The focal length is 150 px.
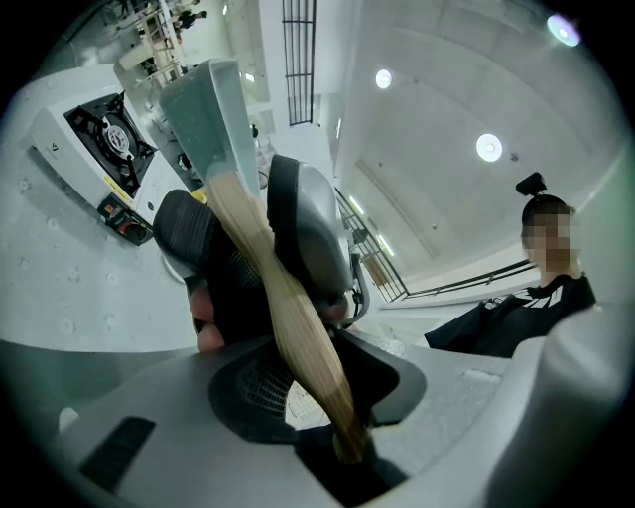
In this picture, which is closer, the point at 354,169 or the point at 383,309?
the point at 383,309

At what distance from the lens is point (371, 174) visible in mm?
5186

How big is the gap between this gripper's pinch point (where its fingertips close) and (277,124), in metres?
5.15

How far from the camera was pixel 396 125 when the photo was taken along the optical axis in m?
3.31

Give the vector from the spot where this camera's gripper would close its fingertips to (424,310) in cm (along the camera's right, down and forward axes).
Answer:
(174.8, 84.8, 198.1)

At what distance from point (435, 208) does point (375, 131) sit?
3.26 metres

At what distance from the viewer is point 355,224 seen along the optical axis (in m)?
4.90

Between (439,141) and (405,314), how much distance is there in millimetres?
4163

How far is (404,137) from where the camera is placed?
10.989ft

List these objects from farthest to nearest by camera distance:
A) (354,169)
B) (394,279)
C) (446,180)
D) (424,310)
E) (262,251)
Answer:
1. (354,169)
2. (394,279)
3. (446,180)
4. (424,310)
5. (262,251)

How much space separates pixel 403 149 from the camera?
3.62 m

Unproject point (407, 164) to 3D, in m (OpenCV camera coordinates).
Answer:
(2.755, -2.821, 3.790)

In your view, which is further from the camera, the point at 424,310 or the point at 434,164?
the point at 434,164

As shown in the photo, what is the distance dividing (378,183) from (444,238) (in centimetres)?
304.0

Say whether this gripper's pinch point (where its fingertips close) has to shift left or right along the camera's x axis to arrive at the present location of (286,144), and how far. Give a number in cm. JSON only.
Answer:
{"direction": "left", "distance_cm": 78.7}

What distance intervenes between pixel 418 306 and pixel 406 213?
11.564 feet

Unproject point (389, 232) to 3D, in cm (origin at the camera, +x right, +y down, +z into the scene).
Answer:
(267.2, -85.7, 524.1)

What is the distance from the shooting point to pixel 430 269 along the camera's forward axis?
173.68 inches

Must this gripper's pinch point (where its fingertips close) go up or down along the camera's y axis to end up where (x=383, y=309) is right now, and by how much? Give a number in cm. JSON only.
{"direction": "down", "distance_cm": 132.7}

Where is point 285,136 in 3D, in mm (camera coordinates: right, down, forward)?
(-854, -3139, 3281)

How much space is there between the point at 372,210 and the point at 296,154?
12.417 feet

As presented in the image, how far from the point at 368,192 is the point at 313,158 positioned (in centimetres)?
331.2

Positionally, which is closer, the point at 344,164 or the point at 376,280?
the point at 376,280

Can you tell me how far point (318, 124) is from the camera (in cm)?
407.2

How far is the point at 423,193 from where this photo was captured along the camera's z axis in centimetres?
379.2

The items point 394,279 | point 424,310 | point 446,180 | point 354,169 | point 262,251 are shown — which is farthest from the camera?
point 354,169

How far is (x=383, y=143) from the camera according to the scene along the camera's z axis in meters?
4.10
